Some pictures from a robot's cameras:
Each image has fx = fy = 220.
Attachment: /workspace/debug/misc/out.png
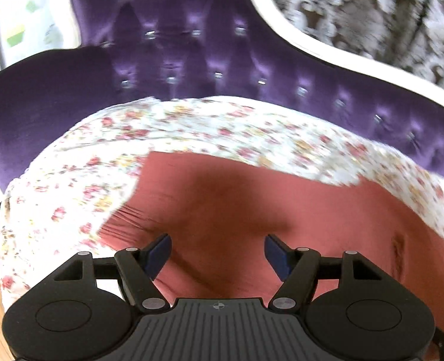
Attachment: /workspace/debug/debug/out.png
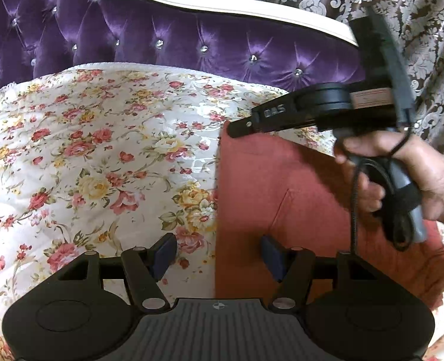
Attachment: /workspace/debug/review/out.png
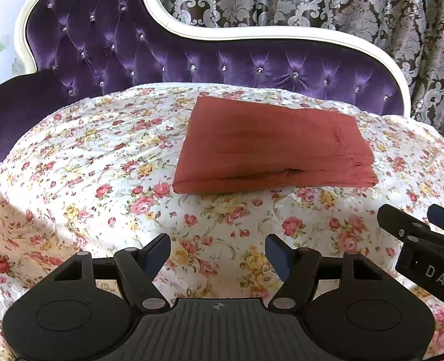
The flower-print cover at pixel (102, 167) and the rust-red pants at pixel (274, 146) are 264 millimetres apart.
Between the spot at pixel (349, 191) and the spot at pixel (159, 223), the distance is 258 millimetres.
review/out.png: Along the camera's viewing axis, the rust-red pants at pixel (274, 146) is 307 millimetres out.
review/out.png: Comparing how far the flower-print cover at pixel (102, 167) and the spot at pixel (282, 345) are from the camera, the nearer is the spot at pixel (282, 345).
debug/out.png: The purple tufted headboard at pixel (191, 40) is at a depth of 373 millimetres.
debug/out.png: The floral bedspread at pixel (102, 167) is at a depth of 185 millimetres.
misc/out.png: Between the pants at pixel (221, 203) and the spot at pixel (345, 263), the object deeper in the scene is the pants at pixel (221, 203).
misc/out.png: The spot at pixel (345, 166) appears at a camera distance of 329 millimetres.
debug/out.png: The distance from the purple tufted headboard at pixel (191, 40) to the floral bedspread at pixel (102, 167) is 331 millimetres.
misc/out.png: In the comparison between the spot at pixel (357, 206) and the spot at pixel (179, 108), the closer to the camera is the spot at pixel (357, 206).
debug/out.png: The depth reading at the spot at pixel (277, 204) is 183 millimetres.
